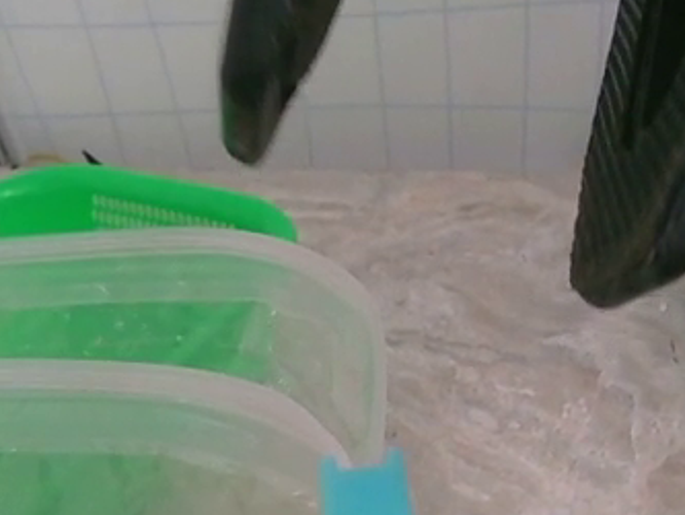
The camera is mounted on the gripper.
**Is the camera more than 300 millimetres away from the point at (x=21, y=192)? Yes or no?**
Yes

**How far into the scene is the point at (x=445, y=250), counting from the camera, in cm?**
62.3 centimetres

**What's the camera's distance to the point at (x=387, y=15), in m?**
0.742 metres

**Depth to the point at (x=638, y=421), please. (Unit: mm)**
457 millimetres

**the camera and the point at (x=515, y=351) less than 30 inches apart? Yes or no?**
Yes

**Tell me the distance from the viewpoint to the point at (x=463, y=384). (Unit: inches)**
19.8 inches

